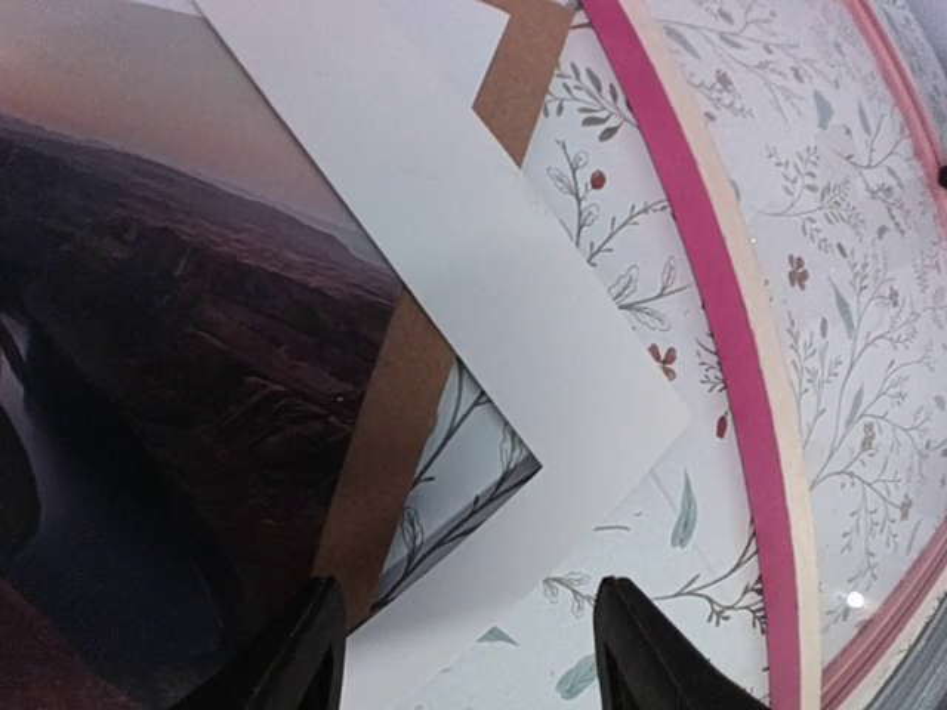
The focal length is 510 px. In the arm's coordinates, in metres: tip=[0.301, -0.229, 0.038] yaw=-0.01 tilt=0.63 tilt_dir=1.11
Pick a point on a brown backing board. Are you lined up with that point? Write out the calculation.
Brown backing board: at (400, 407)
Going straight down, the gripper lands at: (428, 554)
Offset right in the picture ≈ -0.008 m
Offset up in the picture ≈ 0.041 m
Picture right, in the arm's axes = (cos(yaw), sin(yaw)) = (cos(-0.01), sin(-0.01)) = (1.000, -0.010)
Picture up, in the arm's axes = (-sin(yaw), cos(yaw)) = (0.010, 1.000)
Move = offset right · picture right + offset up · picture up = -0.008 · (1.000, -0.010) + 0.041 · (0.010, 1.000) = (-0.008, 0.041) m
New position = tip + move = (0.301, -0.229) + (-0.008, 0.041) = (0.293, -0.188) m
Distance to move = √((-0.008)² + 0.041²) = 0.042 m
Lined up (within 0.02 m)? 0.042 ≥ 0.02, so no
